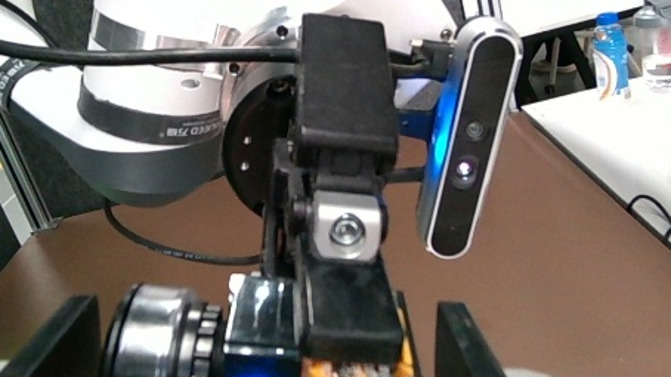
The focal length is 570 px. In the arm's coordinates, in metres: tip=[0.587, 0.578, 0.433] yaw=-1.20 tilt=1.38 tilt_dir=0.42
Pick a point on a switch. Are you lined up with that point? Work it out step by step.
Switch: pixel (278, 376)
Going straight down, the gripper lands at: (280, 333)
Offset right in the picture ≈ -0.003 m
Offset up in the picture ≈ -0.007 m
Picture right, in the arm's axes = (cos(yaw), sin(yaw)) = (cos(-1.20), sin(-1.20)) = (0.362, -0.932)
Picture up, in the arm's axes = (-sin(yaw), cos(yaw)) = (0.932, 0.362)
Move = offset right * picture right + offset up * picture up = -0.003 * (0.362, -0.932) + (-0.007) * (0.932, 0.362) = (-0.008, 0.000) m
New position = tip + move = (0.587, 0.578) + (-0.008, 0.000) = (0.579, 0.578) m
Length of the move = sqrt((-0.008)^2 + 0.000^2) = 0.008 m
Lined up (within 0.02 m)? 0.008 < 0.02, so yes
